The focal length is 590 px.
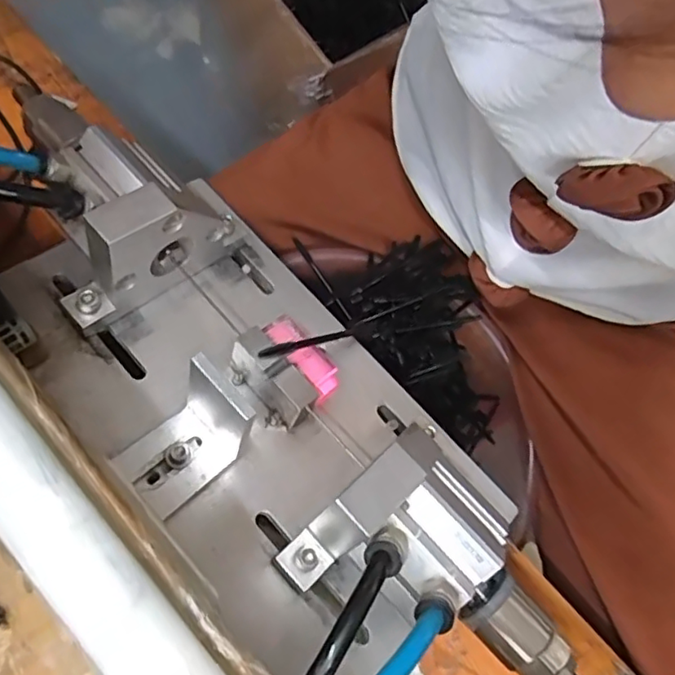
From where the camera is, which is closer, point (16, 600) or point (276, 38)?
point (16, 600)

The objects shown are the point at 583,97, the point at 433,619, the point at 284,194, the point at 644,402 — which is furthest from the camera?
the point at 284,194

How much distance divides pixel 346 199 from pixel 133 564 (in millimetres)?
392

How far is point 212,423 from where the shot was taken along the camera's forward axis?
298 millimetres

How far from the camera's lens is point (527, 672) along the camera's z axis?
0.824ft

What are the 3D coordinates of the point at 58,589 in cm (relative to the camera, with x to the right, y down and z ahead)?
(-8.6, 7.8, 18.2)

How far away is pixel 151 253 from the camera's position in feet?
0.954

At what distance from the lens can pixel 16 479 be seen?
0.187 meters

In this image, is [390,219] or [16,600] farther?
[390,219]

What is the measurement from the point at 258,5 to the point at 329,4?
0.790 ft

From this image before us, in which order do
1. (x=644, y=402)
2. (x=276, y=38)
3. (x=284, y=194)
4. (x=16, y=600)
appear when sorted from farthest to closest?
(x=276, y=38) > (x=284, y=194) > (x=644, y=402) > (x=16, y=600)

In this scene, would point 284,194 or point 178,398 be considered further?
point 284,194

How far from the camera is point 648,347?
0.462 meters

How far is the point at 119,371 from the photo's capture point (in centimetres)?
30.4

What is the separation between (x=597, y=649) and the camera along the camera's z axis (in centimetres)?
32.7

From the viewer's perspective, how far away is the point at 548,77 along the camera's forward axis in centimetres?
24.1

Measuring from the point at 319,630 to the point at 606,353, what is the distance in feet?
1.037

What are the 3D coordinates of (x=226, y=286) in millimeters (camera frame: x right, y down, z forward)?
(-65, -30, 346)

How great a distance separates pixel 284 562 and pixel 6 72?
0.372m

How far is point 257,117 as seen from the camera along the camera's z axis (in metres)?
0.877

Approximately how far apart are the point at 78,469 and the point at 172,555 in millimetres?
43

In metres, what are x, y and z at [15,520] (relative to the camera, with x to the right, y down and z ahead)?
(-0.101, 0.057, 0.185)

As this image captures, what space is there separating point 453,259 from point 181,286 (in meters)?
0.297
